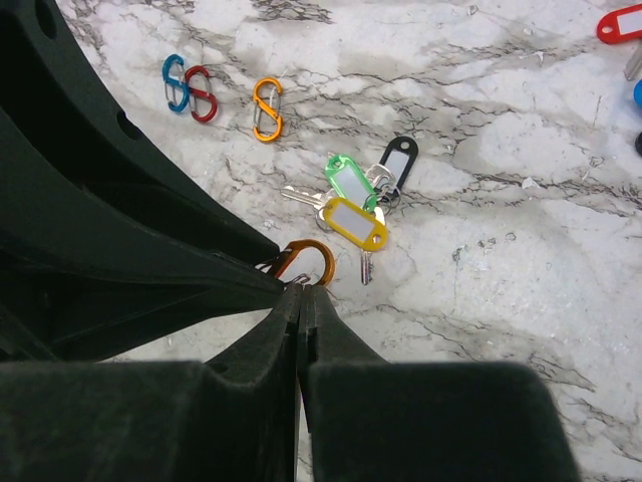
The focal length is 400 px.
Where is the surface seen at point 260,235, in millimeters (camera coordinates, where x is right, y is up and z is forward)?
(-25, 3, 156)

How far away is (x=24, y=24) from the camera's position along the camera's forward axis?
0.08m

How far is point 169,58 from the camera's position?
0.32 meters

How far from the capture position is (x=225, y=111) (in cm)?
31.0

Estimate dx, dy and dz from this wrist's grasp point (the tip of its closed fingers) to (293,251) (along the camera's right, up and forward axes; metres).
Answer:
(-0.005, 0.015, 0.015)

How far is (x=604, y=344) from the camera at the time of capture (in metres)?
0.23

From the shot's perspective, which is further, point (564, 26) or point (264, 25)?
point (264, 25)

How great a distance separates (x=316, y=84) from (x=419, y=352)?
20.6cm

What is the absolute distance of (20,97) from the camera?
0.286 ft

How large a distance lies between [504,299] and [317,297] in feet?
0.56

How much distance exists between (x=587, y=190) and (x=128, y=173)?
0.859 feet

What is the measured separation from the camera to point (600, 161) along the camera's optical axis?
9.80 inches

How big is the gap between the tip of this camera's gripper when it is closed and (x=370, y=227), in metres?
0.13

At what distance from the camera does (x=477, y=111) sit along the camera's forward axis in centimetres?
26.9

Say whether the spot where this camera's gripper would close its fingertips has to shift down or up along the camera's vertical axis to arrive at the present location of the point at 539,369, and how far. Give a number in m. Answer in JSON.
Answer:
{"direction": "down", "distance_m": 0.059}

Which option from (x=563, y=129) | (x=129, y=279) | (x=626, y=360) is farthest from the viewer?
(x=563, y=129)

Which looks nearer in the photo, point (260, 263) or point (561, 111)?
point (260, 263)

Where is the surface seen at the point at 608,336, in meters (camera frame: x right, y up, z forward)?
(0.171, -0.056, 0.234)

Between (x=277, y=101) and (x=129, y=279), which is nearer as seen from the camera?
(x=129, y=279)

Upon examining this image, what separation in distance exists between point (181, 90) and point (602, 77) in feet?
1.00

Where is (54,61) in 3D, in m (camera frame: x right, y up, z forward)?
(-0.060, 0.040, 0.087)

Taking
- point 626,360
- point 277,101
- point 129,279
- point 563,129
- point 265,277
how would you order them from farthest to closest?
point 277,101 → point 563,129 → point 626,360 → point 265,277 → point 129,279

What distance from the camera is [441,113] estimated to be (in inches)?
10.79

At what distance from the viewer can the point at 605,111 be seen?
253 mm

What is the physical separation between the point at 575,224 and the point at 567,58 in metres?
0.11

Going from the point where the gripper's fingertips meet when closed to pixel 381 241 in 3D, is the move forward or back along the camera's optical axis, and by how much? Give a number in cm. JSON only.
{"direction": "forward", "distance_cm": 11.5}

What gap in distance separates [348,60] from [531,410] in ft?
0.99
